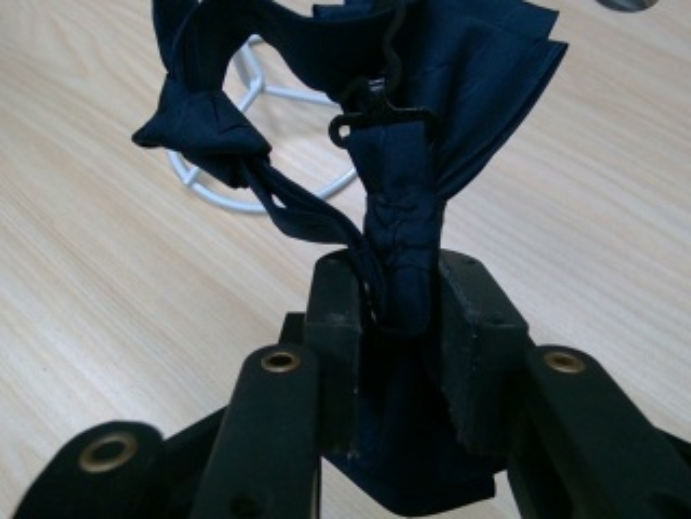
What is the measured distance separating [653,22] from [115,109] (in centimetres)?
35.2

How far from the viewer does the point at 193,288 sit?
0.26 meters

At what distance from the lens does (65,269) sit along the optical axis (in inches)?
10.40

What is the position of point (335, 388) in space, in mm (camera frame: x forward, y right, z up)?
(74, -2, -20)

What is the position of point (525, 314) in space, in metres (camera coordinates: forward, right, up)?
(0.236, 0.091, -0.028)

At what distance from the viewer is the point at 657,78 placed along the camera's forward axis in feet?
0.92

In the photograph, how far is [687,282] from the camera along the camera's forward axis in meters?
0.23

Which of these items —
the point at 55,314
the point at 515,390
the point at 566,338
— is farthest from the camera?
the point at 55,314

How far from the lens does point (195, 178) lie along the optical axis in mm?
270

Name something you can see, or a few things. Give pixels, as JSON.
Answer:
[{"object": "dark navy bow tie", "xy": [372, 107]}]

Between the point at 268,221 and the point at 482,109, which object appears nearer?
the point at 482,109

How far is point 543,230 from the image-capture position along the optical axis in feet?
0.82

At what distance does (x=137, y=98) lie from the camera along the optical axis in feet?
1.00

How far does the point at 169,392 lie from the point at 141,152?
148 millimetres

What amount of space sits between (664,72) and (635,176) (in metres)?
0.08

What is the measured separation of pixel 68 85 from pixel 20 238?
0.11 m

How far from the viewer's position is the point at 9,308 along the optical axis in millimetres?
258

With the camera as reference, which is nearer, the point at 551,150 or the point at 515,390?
the point at 515,390
